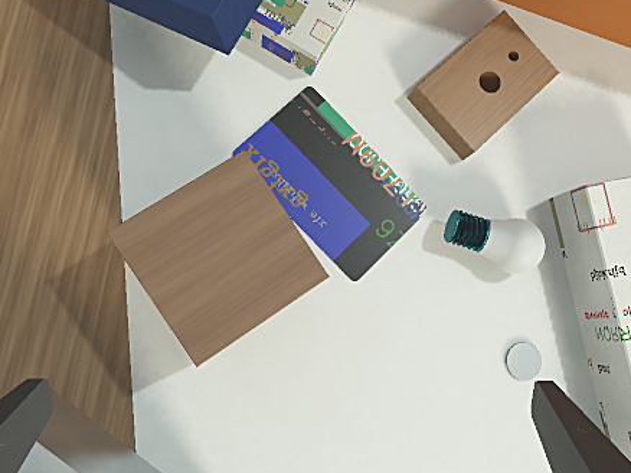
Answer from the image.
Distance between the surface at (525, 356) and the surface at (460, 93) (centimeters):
13.5
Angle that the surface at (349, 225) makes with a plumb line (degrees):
90
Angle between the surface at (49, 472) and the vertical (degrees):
90
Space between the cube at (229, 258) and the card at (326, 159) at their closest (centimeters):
0.5
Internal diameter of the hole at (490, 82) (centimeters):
1.2
